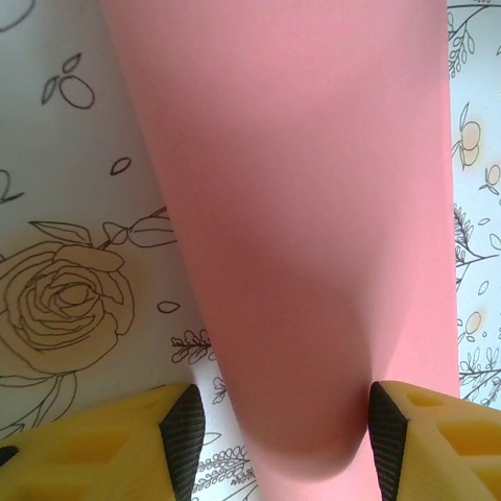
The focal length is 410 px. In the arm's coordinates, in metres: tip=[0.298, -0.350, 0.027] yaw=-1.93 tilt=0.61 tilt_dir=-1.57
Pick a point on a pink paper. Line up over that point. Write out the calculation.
Pink paper: at (294, 117)
Spot straight below the gripper: (277, 393)
Error right in the picture ≈ 0.004 m
Error up in the picture ≈ 0.063 m
Picture right, in the arm's axes = (cos(yaw), sin(yaw)) = (cos(-1.93), sin(-1.93)) = (-0.352, -0.936)
Picture up, in the arm's axes = (-sin(yaw), cos(yaw)) = (0.936, -0.352)
Move = error right × picture right + error up × picture up = 0.004 × (-0.352, -0.936) + 0.063 × (0.936, -0.352) = (0.058, -0.026) m
New position = tip + move = (0.298, -0.350) + (0.058, -0.026) = (0.356, -0.376) m
Length of the move = √(0.058² + (-0.026)²) = 0.064 m
Already lined up (within 0.02 m)? 0.064 ≥ 0.02, so no
